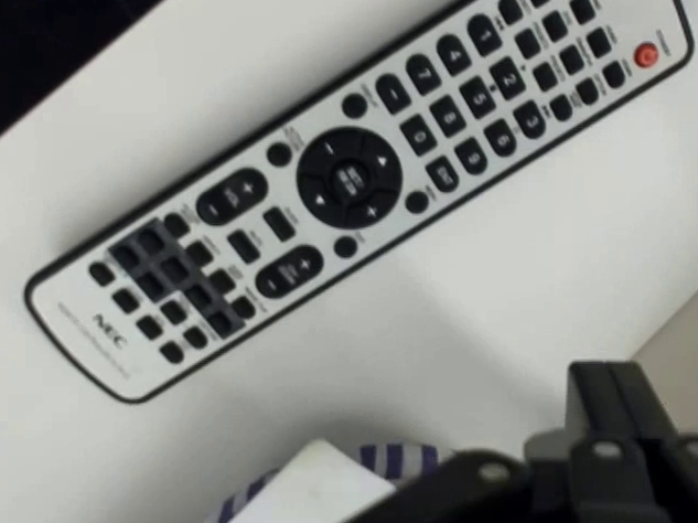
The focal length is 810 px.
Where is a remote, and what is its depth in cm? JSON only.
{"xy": [564, 39], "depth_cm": 22.8}
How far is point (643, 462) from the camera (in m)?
0.126
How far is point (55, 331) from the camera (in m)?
0.237
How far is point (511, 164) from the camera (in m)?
0.241
